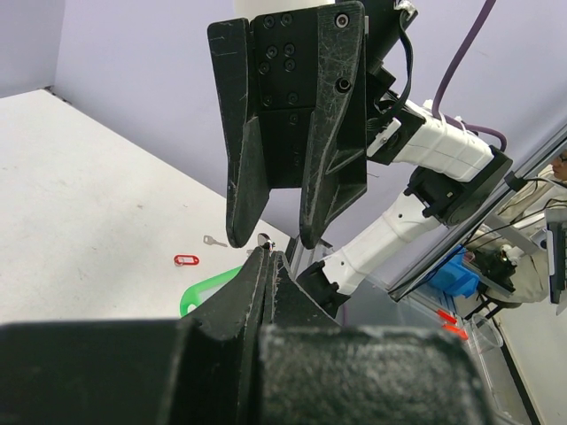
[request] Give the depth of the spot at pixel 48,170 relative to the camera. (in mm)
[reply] 658 mm
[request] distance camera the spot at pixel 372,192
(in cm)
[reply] 84 cm
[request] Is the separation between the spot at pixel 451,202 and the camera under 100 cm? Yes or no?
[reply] yes
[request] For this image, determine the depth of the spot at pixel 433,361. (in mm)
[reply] 31 mm
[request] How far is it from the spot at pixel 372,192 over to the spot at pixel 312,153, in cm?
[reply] 70 cm
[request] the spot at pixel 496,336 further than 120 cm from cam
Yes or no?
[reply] no
